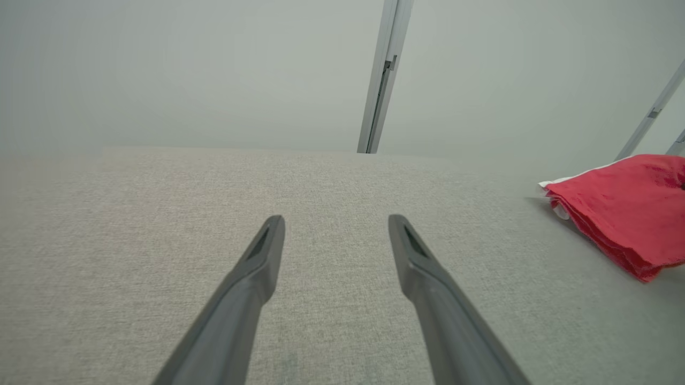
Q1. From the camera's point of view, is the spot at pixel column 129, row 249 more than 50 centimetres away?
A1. no

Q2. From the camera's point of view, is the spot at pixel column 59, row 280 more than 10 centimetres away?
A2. yes

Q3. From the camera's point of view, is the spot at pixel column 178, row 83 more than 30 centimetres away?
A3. yes

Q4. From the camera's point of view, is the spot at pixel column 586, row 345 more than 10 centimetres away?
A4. yes

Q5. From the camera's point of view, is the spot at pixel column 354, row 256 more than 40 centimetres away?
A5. no

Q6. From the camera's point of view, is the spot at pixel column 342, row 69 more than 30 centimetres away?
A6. yes

